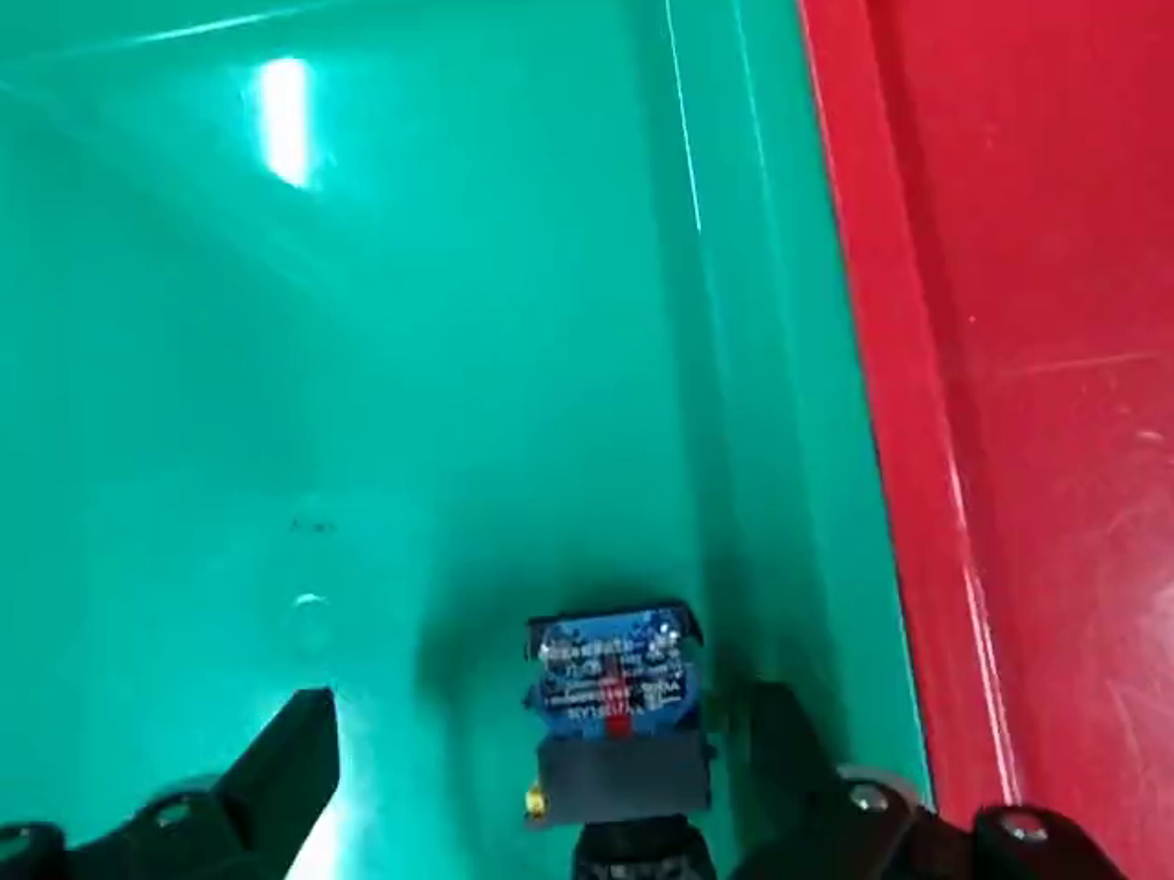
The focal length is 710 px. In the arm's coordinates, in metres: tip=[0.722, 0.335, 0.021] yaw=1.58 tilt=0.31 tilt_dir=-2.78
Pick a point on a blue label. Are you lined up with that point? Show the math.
Blue label: at (615, 704)
Going straight down, the gripper lands at: (550, 691)
Error right in the image: about 0.015 m
Error up in the image: about 0.001 m
Image right, in the arm's axes = (cos(yaw), sin(yaw)) = (cos(1.58), sin(1.58)) = (-0.009, 1.000)
Image up, in the arm's axes = (-sin(yaw), cos(yaw)) = (-1.000, -0.009)
Move = error right * image right + error up * image up = 0.015 * (-0.009, 1.000) + 0.001 * (-1.000, -0.009) = (-0.001, 0.015) m
Goal = tip + move = (0.722, 0.335) + (-0.001, 0.015) = (0.721, 0.350) m
Distance to move = sqrt((-0.001)^2 + 0.015^2) = 0.015 m
Lined up (within 0.02 m)? 0.015 < 0.02, so yes
